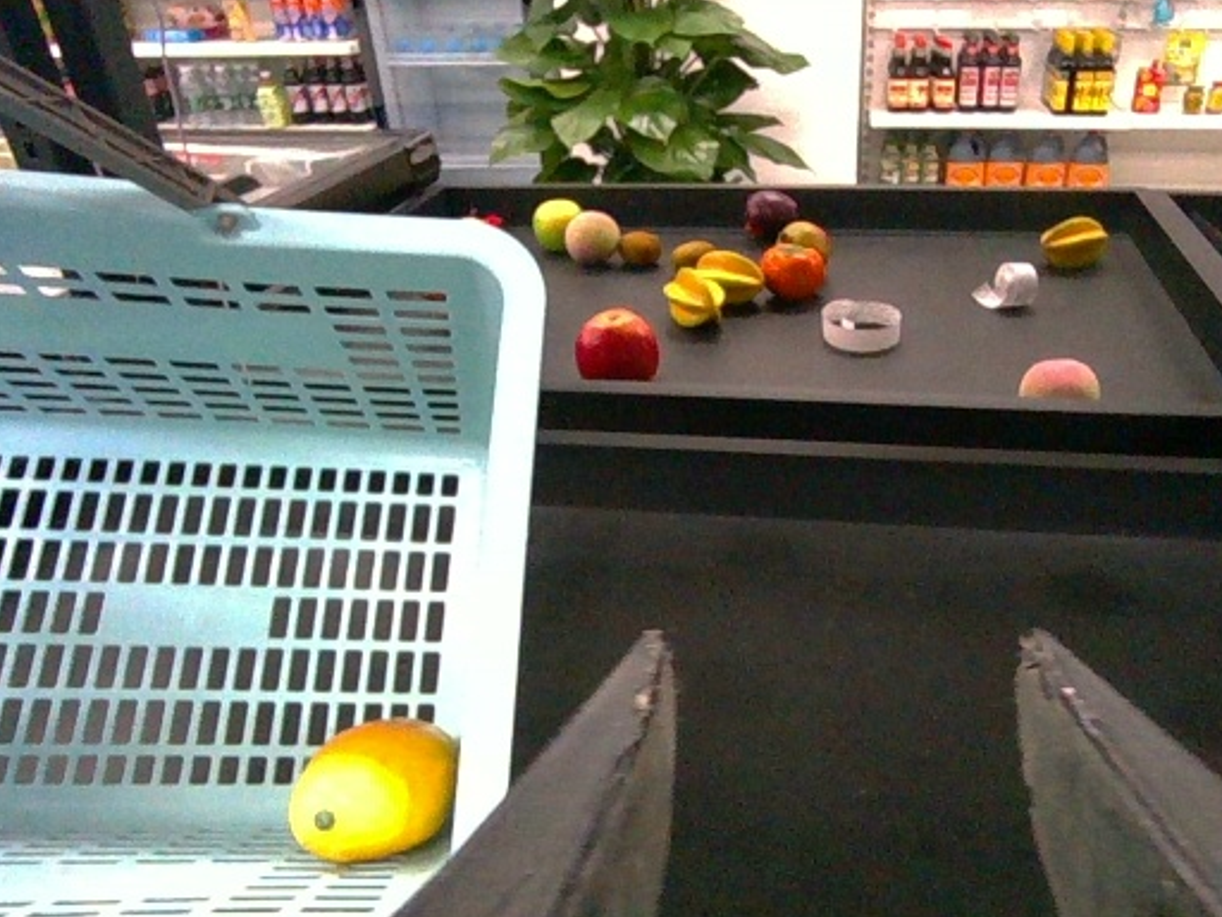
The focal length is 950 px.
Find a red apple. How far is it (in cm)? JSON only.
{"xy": [616, 345], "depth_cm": 104.1}
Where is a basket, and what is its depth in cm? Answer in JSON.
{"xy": [223, 335], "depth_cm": 44.9}
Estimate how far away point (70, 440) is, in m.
0.528
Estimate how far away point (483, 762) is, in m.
0.331
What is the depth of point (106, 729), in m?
0.491
